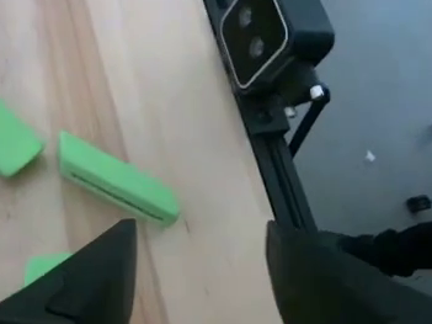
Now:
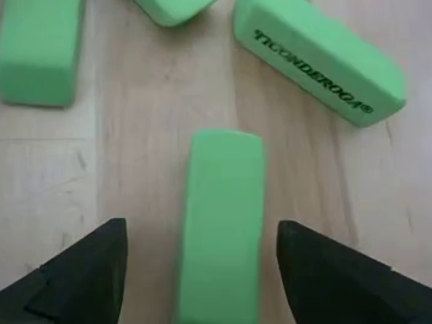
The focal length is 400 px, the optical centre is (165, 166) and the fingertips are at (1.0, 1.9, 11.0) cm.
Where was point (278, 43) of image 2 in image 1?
[88, 180]
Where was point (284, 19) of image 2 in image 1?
[84, 167]
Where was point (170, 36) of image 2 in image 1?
[10, 180]
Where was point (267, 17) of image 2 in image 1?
[73, 166]
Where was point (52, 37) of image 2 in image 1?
out of view
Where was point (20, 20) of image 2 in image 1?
out of view
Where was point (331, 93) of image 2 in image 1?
[134, 209]
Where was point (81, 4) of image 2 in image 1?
out of view
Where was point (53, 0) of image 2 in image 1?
out of view
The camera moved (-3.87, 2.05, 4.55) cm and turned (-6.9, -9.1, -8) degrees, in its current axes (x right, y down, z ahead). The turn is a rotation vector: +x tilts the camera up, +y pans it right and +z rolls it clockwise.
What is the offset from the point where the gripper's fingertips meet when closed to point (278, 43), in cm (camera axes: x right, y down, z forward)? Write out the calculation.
Same point in image 1: (88, 180)
Lens distortion: small
Corrected for the turn = (88, 180) rotated by (6.9, 9.1, 8) degrees = (154, 126)
Shift in x = 154 − 278 = -124 px
Pixels from centre = 154 − 165 = -11 px
Depth = (focal length × move right − pixels from centre × move ahead) ÷ shift = (400 × (-3.87) − (-11) × 4.55) ÷ (-124) = (-1548 − (-50.05)) ÷ (-124) = -1497.95 ÷ (-124) = 12.1 cm
Right of the camera = (x − centre x) × depth ÷ focal length = (278 − 165) × 12.1 ÷ 400 = 3.4 cm
Down from the camera = (y − centre y) × depth ÷ focal length = (43 − 166) × 12.1 ÷ 400 = -3.7 cm
From the fingertips = (right, down, depth) − fingertips = (3.4, -3.7, 12.1) − (1.0, 1.9, 11.0) = (2.4, -5.6, 1.1) cm
Would the fingertips close on that exact spot? no
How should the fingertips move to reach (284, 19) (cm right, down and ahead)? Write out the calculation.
Same point in image 1: (84, 167)
Lens distortion: small
Corrected for the turn = (84, 167) rotated by (6.9, 9.1, 8) degrees = (152, 112)
Shift in x = 152 − 284 = -132 px
Pixels from centre = 152 − 165 = -13 px
Depth = (focal length × move right − pixels from centre × move ahead) ÷ shift = (400 × (-3.87) − (-13) × 4.55) ÷ (-132) = (-1548 − (-59.15)) ÷ (-132) = -1488.85 ÷ (-132) = 11.3 cm
Right of the camera = (x − centre x) × depth ÷ focal length = (284 − 165) × 11.3 ÷ 400 = 3.4 cm
Down from the camera = (y − centre y) × depth ÷ focal length = (19 − 166) × 11.3 ÷ 400 = -4.2 cm
From the fingertips = (right, down, depth) − fingertips = (3.4, -4.2, 11.3) − (1.0, 1.9, 11.0) = (2.4, -6.1, 0.3) cm
Would the fingertips close on that exact spot? no
